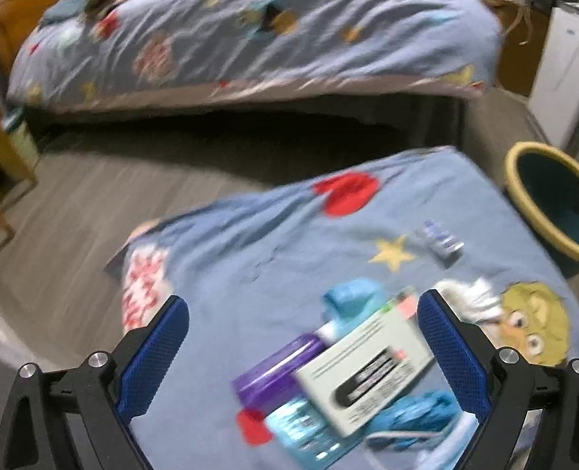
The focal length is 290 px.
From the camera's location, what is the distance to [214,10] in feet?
1.73

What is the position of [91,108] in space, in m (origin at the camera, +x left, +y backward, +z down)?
(0.727, -0.813, -0.440)

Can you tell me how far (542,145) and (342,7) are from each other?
1.564ft

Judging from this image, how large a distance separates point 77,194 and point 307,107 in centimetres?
80.0

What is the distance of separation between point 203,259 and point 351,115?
1.587ft

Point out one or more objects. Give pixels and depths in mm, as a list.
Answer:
- purple packet [280, 369]: 225 mm
- white box [366, 371]: 211 mm
- blue patterned duvet [257, 25]: 520 mm

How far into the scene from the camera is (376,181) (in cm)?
37.6

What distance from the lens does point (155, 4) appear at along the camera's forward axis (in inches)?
21.86

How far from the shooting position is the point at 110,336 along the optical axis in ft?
1.68

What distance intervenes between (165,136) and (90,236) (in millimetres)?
437

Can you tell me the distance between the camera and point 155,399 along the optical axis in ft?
0.75

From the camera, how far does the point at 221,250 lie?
0.33 metres

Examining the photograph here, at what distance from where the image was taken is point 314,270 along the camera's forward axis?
1.028ft

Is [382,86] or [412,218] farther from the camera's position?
[382,86]

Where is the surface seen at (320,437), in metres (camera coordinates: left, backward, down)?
(-0.023, -0.202, 0.171)

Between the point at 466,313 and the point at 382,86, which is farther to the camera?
the point at 382,86

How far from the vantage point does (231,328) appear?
27.8cm

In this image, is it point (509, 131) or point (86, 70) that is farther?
point (509, 131)
